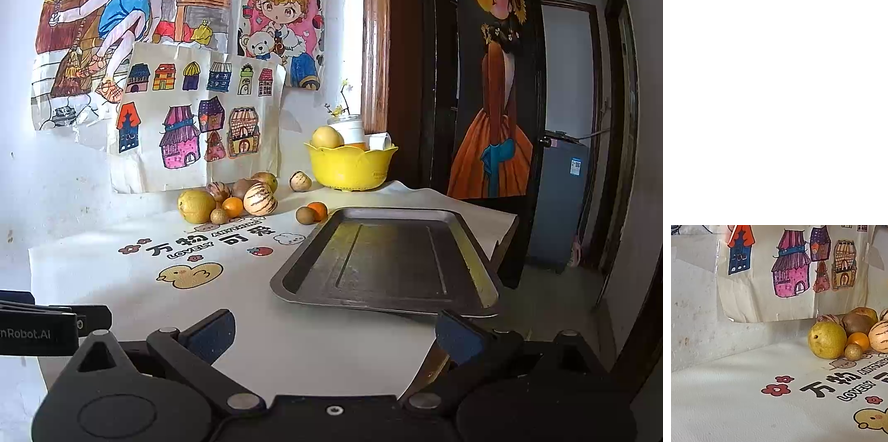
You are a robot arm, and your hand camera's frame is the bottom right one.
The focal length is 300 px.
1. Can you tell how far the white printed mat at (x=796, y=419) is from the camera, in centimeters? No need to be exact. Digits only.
26
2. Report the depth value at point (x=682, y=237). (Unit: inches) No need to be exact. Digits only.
14
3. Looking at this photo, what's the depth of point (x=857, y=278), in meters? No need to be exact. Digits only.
0.61
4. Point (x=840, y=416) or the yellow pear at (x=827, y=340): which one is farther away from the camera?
yellow pear at (x=827, y=340)
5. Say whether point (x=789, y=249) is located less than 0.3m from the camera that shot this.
Nope.
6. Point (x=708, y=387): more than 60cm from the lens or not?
Nope.
